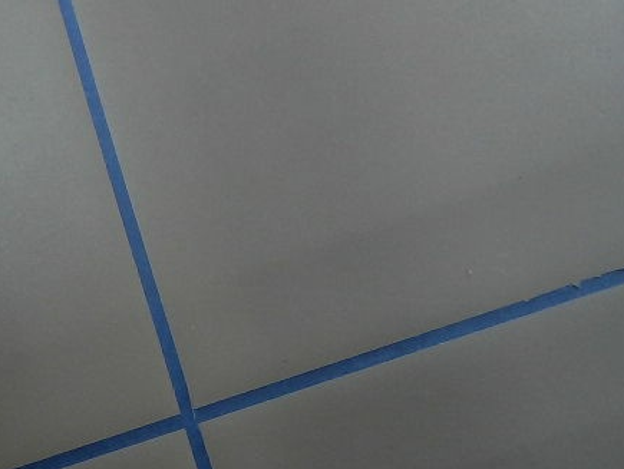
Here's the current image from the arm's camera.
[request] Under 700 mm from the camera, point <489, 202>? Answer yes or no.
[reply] yes
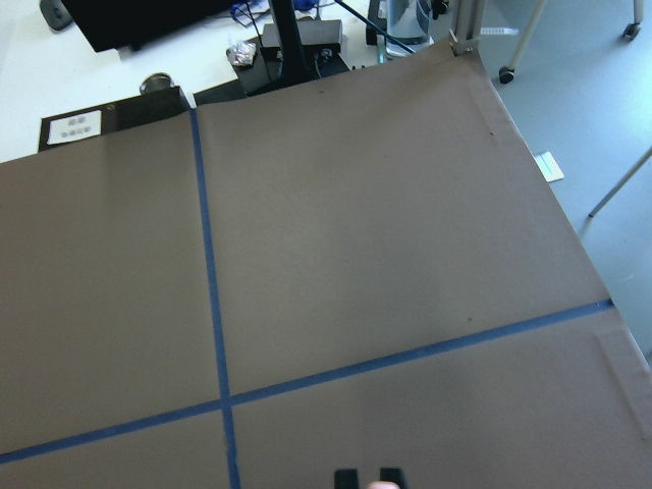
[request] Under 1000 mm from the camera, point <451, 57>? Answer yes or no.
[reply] yes
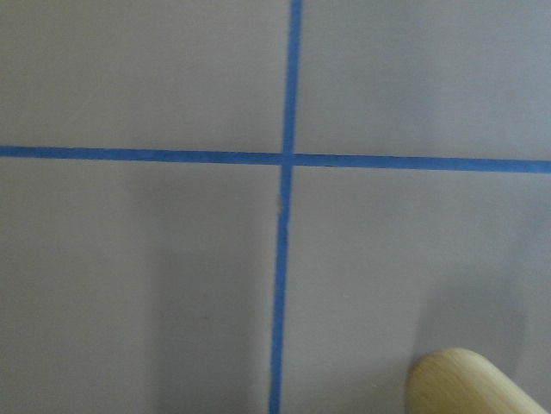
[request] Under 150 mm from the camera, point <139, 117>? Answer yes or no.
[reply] no
